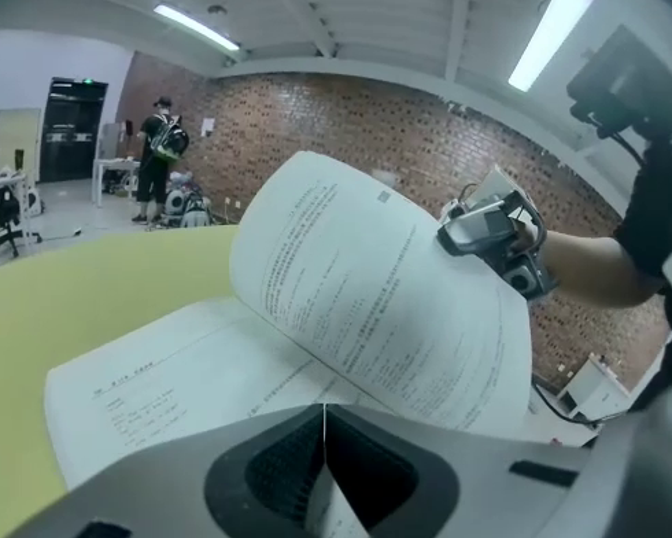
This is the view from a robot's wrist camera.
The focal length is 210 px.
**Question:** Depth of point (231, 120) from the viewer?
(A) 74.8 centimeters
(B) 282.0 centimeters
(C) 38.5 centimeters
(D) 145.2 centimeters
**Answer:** (B) 282.0 centimeters

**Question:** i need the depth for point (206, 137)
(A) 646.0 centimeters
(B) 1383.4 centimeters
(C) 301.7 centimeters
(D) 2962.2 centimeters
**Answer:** (C) 301.7 centimeters

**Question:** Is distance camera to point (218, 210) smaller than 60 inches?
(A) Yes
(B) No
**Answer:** (B) No

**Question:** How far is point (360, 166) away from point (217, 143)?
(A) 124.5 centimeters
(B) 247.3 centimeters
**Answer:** (B) 247.3 centimeters

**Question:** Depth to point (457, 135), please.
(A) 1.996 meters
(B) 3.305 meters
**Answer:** (A) 1.996 meters

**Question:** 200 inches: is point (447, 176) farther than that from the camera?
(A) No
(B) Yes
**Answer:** (A) No

